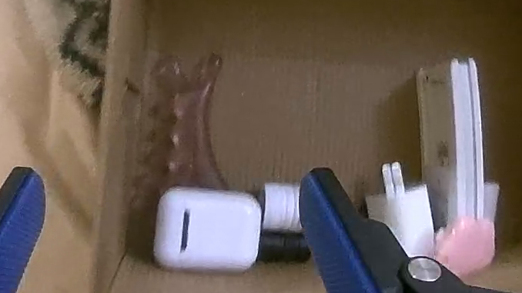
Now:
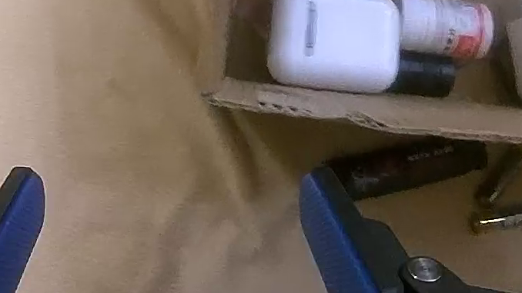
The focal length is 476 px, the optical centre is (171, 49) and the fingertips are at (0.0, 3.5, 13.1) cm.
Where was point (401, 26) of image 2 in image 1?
[262, 219]
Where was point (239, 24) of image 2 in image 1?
[134, 215]
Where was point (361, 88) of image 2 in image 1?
[228, 269]
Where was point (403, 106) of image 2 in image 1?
[262, 290]
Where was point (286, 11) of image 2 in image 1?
[166, 218]
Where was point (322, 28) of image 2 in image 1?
[194, 230]
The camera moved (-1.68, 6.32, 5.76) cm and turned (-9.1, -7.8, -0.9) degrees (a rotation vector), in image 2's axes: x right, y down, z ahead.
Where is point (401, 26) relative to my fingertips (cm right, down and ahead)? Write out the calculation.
In image 1: (262, 219)
Lens distortion: too large to triangulate
Depth ≈ 18.9 cm
Right of the camera ≈ 9.9 cm
Down from the camera ≈ -1.0 cm
From the fingertips = (right, down, depth) - fingertips = (9.9, -1.0, 18.9) - (0.0, 3.5, 13.1) = (9.9, -4.5, 5.8) cm
Between the fingers? no
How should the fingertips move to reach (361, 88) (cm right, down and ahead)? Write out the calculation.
In image 1: (228, 269)
Lens distortion: too large to triangulate
Depth ≈ 18.1 cm
Right of the camera ≈ 7.6 cm
Down from the camera ≈ 1.6 cm
From the fingertips = (right, down, depth) - fingertips = (7.6, 1.6, 18.1) - (0.0, 3.5, 13.1) = (7.6, -1.9, 5.0) cm
Between the fingers? no
